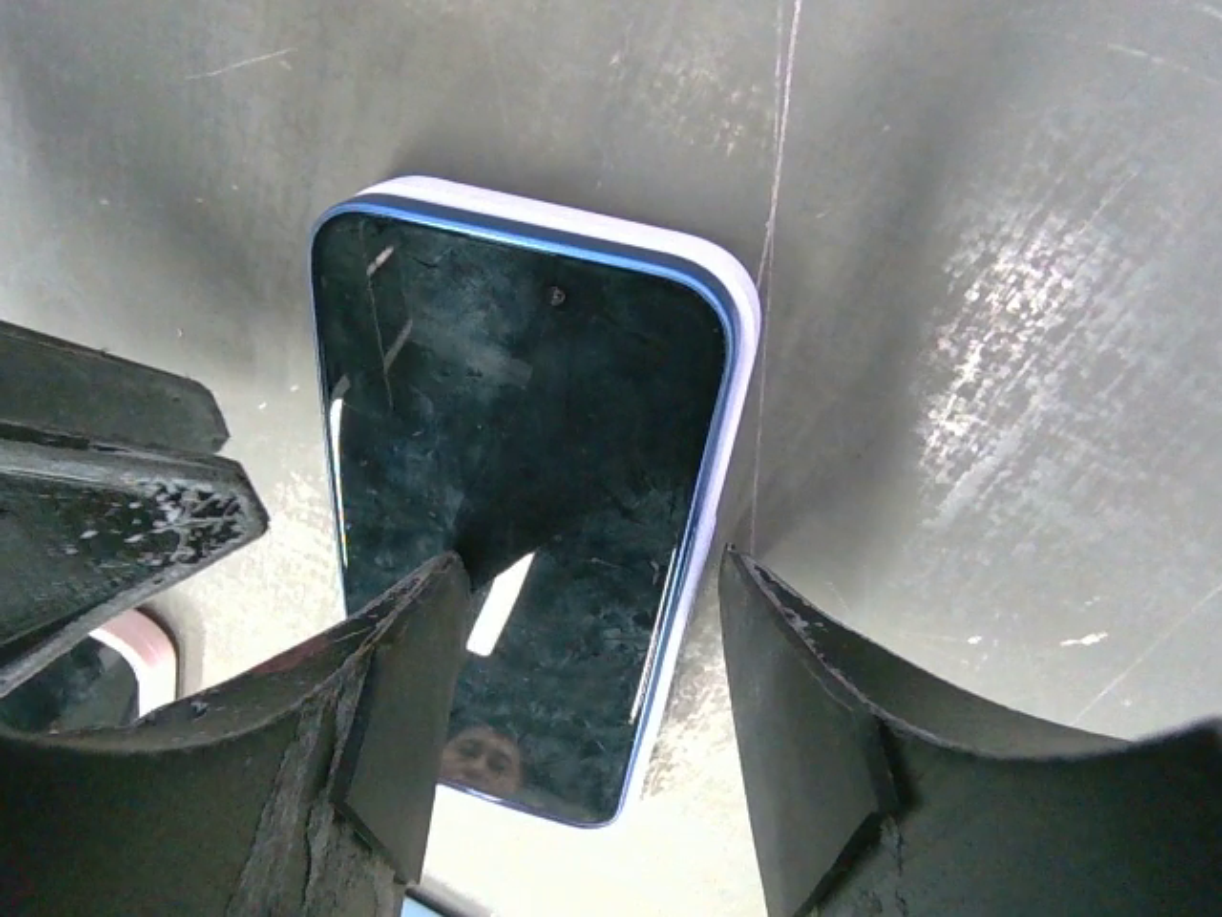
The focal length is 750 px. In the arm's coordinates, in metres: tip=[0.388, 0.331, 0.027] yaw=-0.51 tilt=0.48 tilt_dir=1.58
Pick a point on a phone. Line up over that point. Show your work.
Phone: pixel (518, 478)
Spot straight below the gripper: (592, 566)
Offset right in the image: about -0.012 m
Offset up in the image: about 0.021 m
Image right, in the arm's axes = (cos(yaw), sin(yaw)) = (cos(-0.51), sin(-0.51)) = (0.873, -0.488)
Image up, in the arm's axes = (-sin(yaw), cos(yaw)) = (0.488, 0.873)
Move = offset right * image right + offset up * image up = -0.012 * (0.873, -0.488) + 0.021 * (0.488, 0.873) = (0.000, 0.024) m
Goal = tip + move = (0.388, 0.331) + (0.000, 0.024) = (0.388, 0.355) m
Distance to move = sqrt(0.000^2 + 0.024^2) = 0.024 m
Lined up before moving (within 0.02 m)? 0.024 >= 0.02, so no
